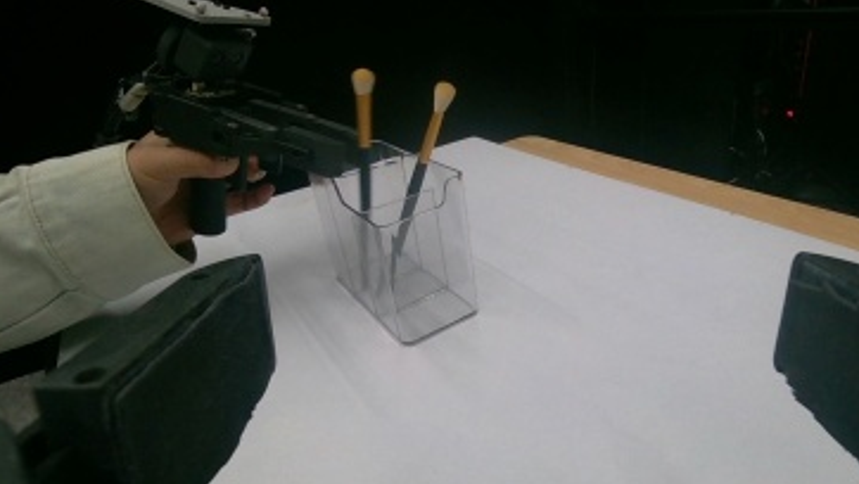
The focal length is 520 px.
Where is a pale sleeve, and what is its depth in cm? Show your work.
Pixel: (70, 243)
Edge pixels: (31, 166), (84, 315)
Size in the image = √((84 − 31)² + (315 − 166)²) = 158 px
True size ≈ 10.6 cm
Distance from the camera = focal length × true size / size in the image = 520 × 10.6 / 158 = 34.9 cm
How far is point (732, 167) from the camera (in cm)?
170.4
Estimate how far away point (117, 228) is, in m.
0.343
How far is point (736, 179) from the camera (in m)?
1.757
